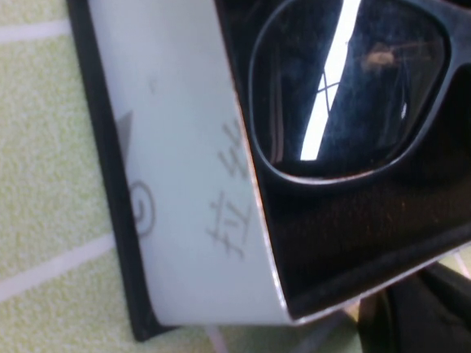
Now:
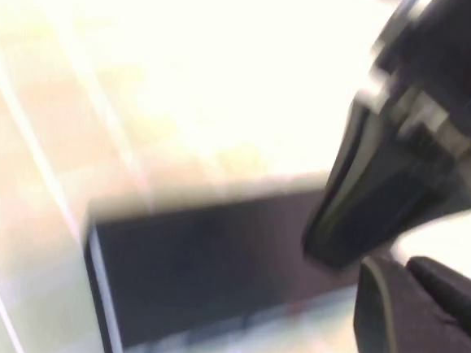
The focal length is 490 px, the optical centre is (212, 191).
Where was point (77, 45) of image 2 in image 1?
out of view
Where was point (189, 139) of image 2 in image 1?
out of view
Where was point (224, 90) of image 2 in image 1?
out of view
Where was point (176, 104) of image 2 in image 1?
out of view
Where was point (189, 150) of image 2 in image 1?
out of view
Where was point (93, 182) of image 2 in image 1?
out of view
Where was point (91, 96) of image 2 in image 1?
out of view
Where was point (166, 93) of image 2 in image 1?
out of view
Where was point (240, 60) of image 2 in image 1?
out of view
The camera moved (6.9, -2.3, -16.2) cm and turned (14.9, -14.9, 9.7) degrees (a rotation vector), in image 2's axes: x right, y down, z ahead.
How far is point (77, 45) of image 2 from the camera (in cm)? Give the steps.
Same point in image 1: out of view, so can't triangulate
Depth ~ 32.7 cm
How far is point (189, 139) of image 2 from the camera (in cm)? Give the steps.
Same point in image 1: out of view, so can't triangulate
Depth ~ 32.7 cm
